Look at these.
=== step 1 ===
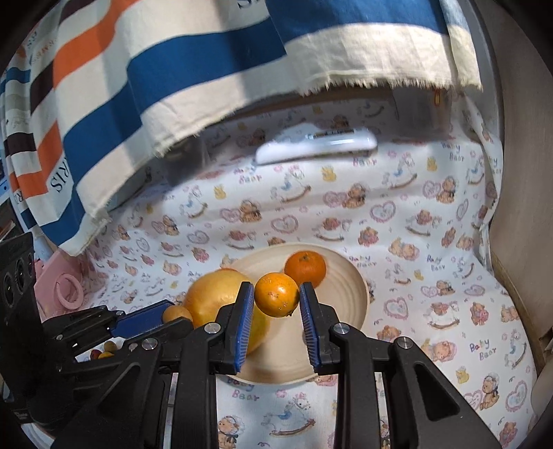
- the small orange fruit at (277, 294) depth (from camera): 12 cm
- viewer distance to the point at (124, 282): 37 cm
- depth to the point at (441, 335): 15 cm
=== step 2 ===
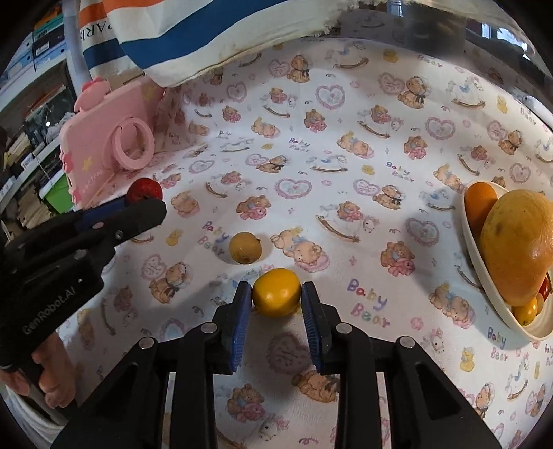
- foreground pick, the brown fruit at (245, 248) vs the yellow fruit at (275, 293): The yellow fruit
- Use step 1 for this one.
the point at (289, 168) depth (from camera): 23 cm
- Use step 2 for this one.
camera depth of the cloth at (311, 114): 24 cm
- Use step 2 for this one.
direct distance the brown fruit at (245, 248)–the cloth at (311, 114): 20 cm
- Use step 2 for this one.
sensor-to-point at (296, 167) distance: 23 cm
